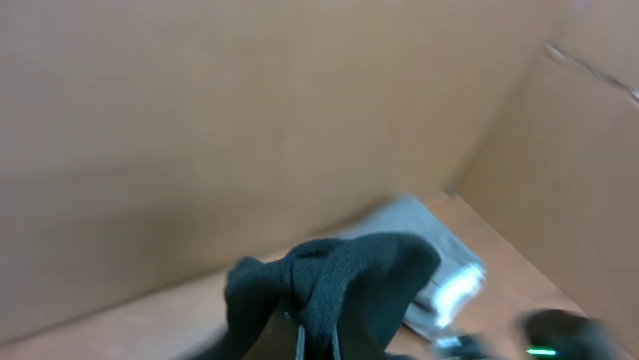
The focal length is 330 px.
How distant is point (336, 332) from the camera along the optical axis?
0.208 feet

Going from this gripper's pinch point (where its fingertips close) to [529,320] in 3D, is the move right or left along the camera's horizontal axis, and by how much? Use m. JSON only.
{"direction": "right", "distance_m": 0.228}

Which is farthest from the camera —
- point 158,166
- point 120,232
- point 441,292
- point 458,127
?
point 458,127

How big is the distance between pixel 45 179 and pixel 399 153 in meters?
0.62

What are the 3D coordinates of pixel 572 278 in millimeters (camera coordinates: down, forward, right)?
(250, 825, 648)

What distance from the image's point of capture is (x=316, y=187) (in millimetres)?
644

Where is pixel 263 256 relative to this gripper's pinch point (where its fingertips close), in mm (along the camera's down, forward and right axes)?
(130, 611, -124)

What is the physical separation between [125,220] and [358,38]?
408 millimetres

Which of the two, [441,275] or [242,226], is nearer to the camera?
[242,226]

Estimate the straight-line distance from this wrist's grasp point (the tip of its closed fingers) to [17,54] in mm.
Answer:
332

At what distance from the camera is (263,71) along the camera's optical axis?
40.2 cm

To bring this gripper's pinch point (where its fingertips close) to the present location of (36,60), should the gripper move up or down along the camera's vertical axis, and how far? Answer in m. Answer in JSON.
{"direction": "up", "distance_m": 0.137}

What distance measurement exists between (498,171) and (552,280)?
32.2 centimetres

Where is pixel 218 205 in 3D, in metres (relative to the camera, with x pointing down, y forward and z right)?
(0.039, 0.524, -0.166)

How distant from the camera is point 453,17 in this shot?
52.4 cm

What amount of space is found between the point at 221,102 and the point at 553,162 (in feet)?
2.67

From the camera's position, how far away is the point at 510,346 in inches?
27.27

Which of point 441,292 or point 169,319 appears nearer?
point 169,319

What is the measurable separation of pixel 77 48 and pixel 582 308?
3.696 feet

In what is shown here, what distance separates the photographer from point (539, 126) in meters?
0.81

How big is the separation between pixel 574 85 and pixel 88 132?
0.94 m

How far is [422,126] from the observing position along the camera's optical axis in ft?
2.31

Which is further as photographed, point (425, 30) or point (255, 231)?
point (255, 231)

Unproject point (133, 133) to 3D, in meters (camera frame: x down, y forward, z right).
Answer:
(-0.054, 0.365, -0.212)

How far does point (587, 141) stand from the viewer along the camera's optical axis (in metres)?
0.74

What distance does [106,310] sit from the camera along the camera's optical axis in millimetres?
548

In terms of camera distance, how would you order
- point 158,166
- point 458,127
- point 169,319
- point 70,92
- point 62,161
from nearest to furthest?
point 70,92, point 62,161, point 158,166, point 169,319, point 458,127
